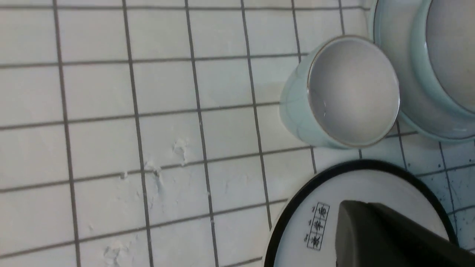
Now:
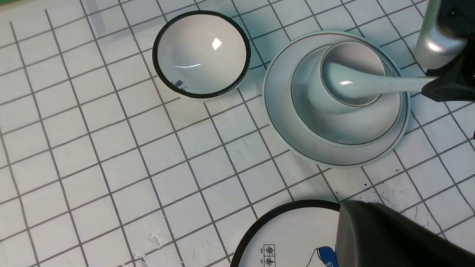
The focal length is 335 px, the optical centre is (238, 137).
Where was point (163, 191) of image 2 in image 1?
[206, 90]
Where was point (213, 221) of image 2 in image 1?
[261, 153]
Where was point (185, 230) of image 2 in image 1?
[223, 153]
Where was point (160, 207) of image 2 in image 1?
[197, 111]
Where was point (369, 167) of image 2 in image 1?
[446, 147]
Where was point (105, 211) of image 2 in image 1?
[116, 89]
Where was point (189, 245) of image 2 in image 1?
[223, 173]
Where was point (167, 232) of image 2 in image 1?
[200, 147]
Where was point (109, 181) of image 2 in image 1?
[133, 48]
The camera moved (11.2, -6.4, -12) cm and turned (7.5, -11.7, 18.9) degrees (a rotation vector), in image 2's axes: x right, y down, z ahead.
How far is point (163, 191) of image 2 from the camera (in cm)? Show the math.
Same point in image 1: (206, 90)
Lens distortion: small
Corrected for the turn = (206, 90) rotated by (-7.5, 11.7, -18.9) degrees = (267, 135)
Shift in x = 267 - 163 = 104 px
Pixels from centre = 267 - 238 = 29 px
Depth = (focal length × move right - pixels from centre × move ahead) / shift = (335 × 11.2 - 29 × (-12)) / 104 = (3752 - (-348)) / 104 = 4100 / 104 = 39.4 cm
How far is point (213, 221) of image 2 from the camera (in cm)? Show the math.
Same point in image 1: (261, 153)
Lens distortion: small
Corrected for the turn = (261, 153) rotated by (-7.5, 11.7, -18.9) degrees = (343, 178)
Shift in x = 343 - 213 = 130 px
Pixels from centre = 343 - 238 = 105 px
Depth = (focal length × move right - pixels from centre × move ahead) / shift = (335 × 11.2 - 105 × (-12)) / 130 = (3752 - (-1260)) / 130 = 5012 / 130 = 38.6 cm
